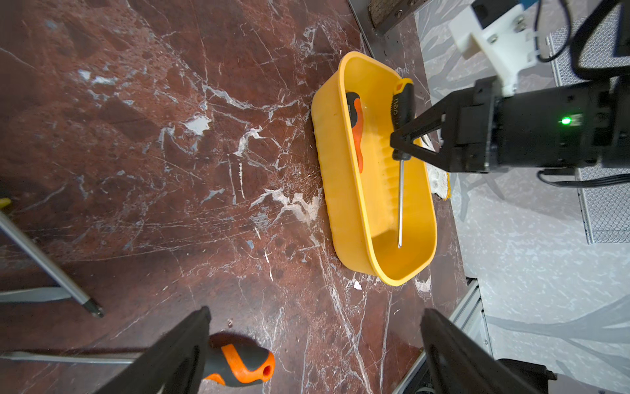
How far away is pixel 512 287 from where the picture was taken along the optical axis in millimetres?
532

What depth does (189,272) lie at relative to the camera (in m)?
0.17

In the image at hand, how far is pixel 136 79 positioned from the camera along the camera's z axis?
16.5cm

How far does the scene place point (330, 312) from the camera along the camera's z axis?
25.3cm

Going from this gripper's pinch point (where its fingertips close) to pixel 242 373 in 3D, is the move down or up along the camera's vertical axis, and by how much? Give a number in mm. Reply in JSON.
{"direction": "down", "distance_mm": 69}

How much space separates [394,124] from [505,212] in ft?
1.53

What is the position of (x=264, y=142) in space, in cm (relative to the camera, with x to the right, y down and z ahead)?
(-5.1, -5.1, 22.9)

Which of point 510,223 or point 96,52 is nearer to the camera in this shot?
point 96,52

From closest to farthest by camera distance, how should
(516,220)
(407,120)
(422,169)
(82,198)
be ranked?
(82,198), (407,120), (422,169), (516,220)

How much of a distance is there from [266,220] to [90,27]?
18.2 cm

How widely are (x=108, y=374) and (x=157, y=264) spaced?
62 mm

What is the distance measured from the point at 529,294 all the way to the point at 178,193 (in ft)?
2.39

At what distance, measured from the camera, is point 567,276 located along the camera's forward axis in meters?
0.46

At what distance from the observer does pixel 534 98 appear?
0.17m

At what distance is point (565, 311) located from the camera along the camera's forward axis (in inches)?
18.52

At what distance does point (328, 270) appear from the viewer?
0.852 ft

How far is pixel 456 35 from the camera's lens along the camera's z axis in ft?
0.67

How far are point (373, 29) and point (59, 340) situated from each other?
52.6 centimetres

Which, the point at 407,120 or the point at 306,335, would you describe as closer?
the point at 306,335

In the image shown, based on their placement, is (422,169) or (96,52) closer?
(96,52)

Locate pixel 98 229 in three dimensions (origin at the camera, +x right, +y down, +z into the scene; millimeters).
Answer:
(-136, 20, 140)

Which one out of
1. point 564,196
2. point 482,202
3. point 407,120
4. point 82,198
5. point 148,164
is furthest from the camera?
point 482,202

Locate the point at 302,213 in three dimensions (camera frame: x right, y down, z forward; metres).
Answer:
(-0.012, 0.018, 0.247)

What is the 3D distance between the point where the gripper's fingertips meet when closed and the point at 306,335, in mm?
158

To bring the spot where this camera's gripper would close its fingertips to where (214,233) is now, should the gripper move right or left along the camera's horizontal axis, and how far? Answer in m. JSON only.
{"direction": "left", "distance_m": 0.083}

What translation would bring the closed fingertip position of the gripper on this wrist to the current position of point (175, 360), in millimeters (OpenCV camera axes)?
(-46, 1, -22)

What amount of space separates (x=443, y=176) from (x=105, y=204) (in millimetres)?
571
